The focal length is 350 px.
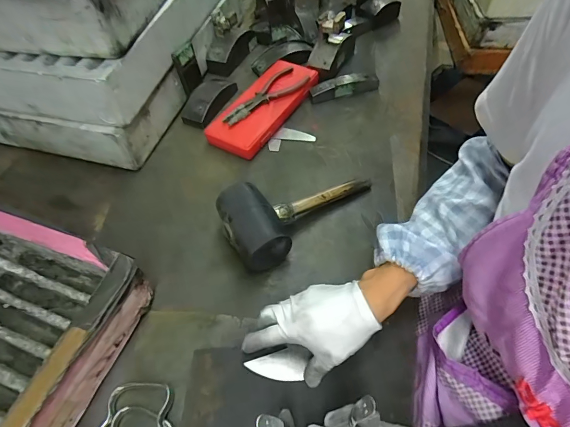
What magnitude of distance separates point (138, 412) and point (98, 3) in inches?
18.79

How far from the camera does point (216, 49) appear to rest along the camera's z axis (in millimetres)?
738

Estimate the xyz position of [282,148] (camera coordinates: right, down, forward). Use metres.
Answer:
(-0.005, -0.116, 0.626)

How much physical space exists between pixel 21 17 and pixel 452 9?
4.543 feet

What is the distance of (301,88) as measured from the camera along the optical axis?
672 mm

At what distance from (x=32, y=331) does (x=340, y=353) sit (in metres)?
0.368

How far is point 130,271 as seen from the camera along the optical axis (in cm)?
39.1

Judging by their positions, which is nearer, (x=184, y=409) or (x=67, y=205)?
(x=184, y=409)

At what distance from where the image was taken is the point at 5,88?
20.49 inches

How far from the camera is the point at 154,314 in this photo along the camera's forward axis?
17.87 inches

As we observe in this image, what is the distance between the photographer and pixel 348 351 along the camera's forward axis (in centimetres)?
34.5

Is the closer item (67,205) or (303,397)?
(303,397)

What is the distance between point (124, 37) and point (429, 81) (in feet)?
1.935

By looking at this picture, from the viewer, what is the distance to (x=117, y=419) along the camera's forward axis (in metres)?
0.375

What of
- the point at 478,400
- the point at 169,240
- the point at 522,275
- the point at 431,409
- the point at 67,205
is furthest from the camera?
the point at 67,205

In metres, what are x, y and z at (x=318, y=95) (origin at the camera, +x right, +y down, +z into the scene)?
(0.066, -0.233, 0.689)

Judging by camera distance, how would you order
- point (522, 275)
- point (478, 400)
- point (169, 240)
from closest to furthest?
point (522, 275) < point (478, 400) < point (169, 240)

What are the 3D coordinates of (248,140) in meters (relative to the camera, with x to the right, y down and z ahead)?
(-0.063, -0.125, 0.601)

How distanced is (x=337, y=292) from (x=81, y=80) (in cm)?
43.6

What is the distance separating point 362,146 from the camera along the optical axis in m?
0.621

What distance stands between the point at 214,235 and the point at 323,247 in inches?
6.46

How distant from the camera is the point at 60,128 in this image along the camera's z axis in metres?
0.560

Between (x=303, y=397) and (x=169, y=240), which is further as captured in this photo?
(x=169, y=240)
